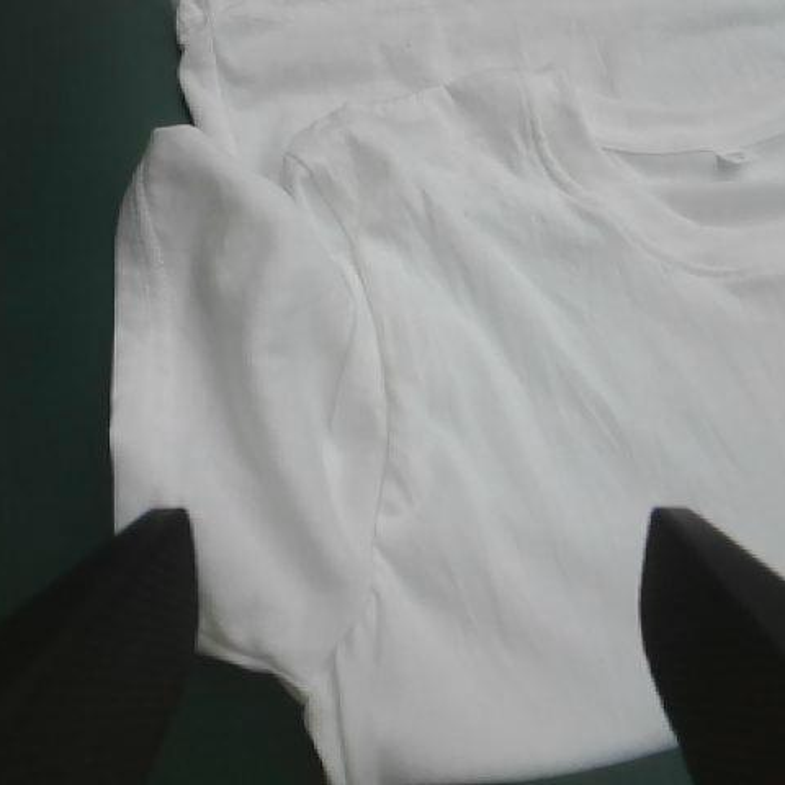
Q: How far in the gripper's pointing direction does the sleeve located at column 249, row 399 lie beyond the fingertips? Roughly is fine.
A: 0.15 metres.
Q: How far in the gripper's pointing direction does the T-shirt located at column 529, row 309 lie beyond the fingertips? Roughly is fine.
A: 0.20 metres.
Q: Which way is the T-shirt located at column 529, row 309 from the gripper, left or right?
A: Right, as far as I can tell.
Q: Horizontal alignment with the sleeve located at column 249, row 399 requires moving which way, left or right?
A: Left.
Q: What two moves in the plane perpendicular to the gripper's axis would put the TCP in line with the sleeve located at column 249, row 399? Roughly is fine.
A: It's 0.06 metres to the left and 0.04 metres down in the gripper's frame.
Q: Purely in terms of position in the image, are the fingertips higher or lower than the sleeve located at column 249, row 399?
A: In the image, the fingertips appear lower than the sleeve located at column 249, row 399.
